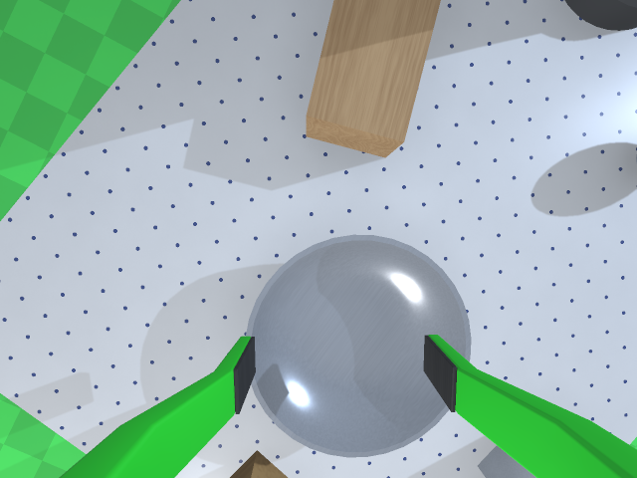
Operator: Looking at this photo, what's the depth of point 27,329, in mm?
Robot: 167 mm
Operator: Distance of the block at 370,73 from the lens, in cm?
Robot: 14 cm
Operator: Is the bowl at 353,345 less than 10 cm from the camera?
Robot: nope
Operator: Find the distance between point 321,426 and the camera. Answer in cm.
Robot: 16 cm
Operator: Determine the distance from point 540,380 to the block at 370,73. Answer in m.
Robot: 0.23 m
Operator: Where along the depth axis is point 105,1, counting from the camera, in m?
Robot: 0.16 m
